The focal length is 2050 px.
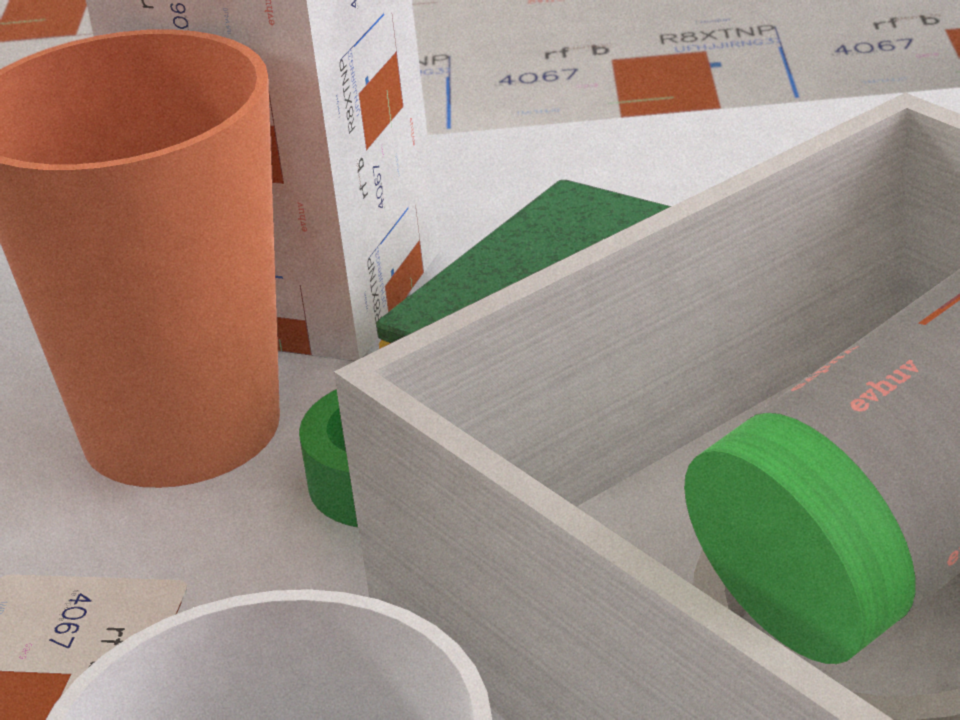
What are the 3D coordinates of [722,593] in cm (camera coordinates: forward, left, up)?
(48.5, -5.7, -5.5)

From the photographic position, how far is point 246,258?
55.8cm

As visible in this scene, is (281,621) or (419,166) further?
(419,166)

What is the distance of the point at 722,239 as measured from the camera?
1.810 ft

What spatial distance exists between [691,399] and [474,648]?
4.51 inches

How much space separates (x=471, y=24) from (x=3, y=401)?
1816 millimetres

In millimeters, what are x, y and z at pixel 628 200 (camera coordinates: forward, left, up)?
(639, -46, 50)

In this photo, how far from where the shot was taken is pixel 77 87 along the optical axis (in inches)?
23.13

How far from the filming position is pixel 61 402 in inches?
24.79

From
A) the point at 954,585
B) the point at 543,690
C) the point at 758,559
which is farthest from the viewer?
the point at 954,585

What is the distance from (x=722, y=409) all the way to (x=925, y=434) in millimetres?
175

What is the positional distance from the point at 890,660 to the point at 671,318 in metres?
0.111

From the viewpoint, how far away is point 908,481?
0.403 m

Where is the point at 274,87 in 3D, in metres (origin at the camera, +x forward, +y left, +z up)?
(0.587, 0.059, 0.078)

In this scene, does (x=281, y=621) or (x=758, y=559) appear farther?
(x=758, y=559)

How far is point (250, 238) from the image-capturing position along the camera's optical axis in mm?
556

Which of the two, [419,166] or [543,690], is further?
[419,166]

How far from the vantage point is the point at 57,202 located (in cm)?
52.5

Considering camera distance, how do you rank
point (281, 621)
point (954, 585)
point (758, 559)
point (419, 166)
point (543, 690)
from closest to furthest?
point (281, 621), point (758, 559), point (543, 690), point (954, 585), point (419, 166)

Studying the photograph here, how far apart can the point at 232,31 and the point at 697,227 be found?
14.5 centimetres

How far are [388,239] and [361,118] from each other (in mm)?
46

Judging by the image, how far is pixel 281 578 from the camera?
0.548 metres

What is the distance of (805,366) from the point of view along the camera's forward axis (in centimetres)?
59.7
